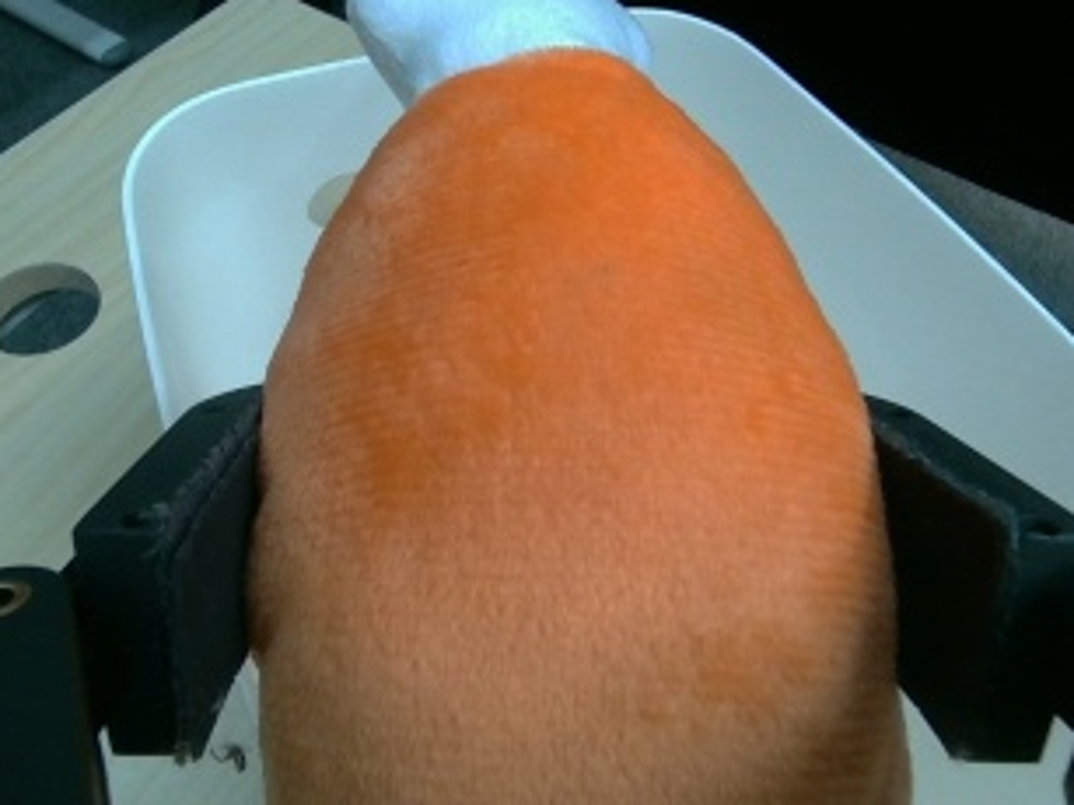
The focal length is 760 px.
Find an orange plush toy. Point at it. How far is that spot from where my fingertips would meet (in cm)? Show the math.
Where the fingertips would meet: pixel (540, 435), depth ≈ 11.4 cm
Orange plush toy: pixel (571, 589), depth ≈ 6.3 cm
Forward = object depth − fingertip depth = 6.3 − 11.4 = -5.1 cm
Right of the fingertips ≈ -0.2 cm
Down from the fingertips ≈ 0.9 cm
Total distance = √(forward² + right² + down²) = √((-5.1)² + (-0.2)² + 0.9²) = 5.2 cm
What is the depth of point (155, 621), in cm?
6.5
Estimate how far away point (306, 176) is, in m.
0.225
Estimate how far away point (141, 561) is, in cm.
6.3
